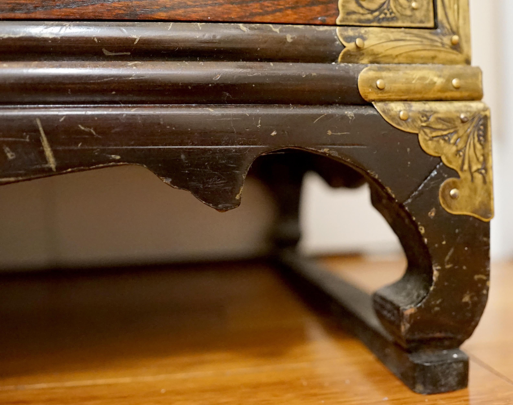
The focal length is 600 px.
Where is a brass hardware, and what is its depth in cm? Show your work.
Location: (419, 83)
Endpoints: (358, 82), (481, 83)
Size in the image = √((481 − 358)² + (83 − 82)²) = 123 px
True size ≈ 6.5 cm
Distance = focal length × true size ÷ size in the image = 600 × 6.5 ÷ 123 = 31.7 cm
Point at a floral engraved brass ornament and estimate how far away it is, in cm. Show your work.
Location: (453, 148)
Endpoints: (422, 101), (493, 215)
Size in the image = √((493 − 422)² + (215 − 101)²) = 134 px
True size ≈ 7.1 cm
Distance = focal length × true size ÷ size in the image = 600 × 7.1 ÷ 134 = 31.8 cm
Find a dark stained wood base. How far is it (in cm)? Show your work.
Location: (372, 330)
Endpoints: (278, 257), (459, 389)
Size in the image = √((459 − 278)² + (389 − 257)²) = 224 px
True size ≈ 14.0 cm
Distance = focal length × true size ÷ size in the image = 600 × 14.0 ÷ 224 = 37.5 cm
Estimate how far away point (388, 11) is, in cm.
31.7
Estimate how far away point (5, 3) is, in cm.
28.7
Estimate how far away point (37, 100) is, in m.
0.287
